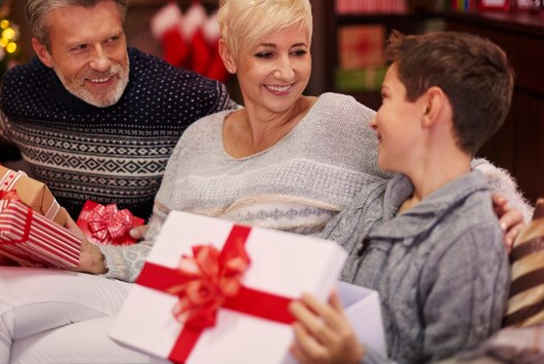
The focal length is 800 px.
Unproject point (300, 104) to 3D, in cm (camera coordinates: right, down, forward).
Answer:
(7, -20, 202)

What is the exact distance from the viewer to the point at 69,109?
2356 millimetres

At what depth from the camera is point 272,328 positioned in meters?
1.23

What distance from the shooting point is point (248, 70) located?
1905mm

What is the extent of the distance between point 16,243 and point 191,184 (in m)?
0.48

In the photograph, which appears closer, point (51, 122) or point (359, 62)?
point (51, 122)

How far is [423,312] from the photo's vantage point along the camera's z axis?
1406 millimetres

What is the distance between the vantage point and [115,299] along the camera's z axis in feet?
6.31

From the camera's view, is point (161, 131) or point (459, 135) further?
point (161, 131)

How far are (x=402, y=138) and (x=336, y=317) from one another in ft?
1.42

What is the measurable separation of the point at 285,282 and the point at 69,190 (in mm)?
1320

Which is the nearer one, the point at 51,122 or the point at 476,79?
the point at 476,79

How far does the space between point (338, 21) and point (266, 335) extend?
179 inches

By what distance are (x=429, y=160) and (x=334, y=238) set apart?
0.33 m

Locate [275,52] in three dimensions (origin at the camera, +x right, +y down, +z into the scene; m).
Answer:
(0.01, -0.30, 1.88)

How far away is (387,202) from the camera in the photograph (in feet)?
5.35

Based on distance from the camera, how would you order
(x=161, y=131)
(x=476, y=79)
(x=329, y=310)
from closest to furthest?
(x=329, y=310), (x=476, y=79), (x=161, y=131)

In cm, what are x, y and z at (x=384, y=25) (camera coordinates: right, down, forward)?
(79, -110, 564)

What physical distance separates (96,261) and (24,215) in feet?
1.08

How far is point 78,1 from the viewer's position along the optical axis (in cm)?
219

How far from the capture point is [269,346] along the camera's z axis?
4.00ft

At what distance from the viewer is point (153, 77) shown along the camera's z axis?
7.73 feet

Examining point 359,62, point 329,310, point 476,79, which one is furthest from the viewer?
point 359,62
